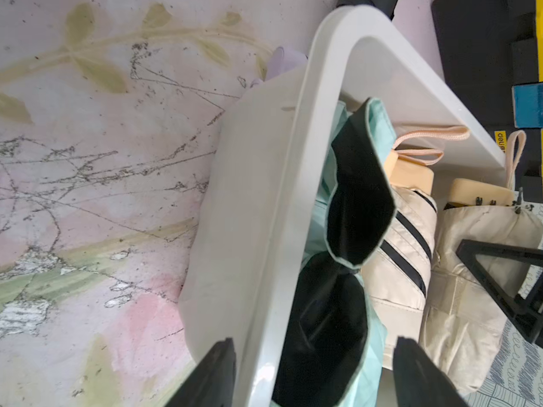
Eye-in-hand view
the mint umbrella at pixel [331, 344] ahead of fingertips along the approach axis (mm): 30
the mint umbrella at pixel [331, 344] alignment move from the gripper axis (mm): 8 right, 34 down
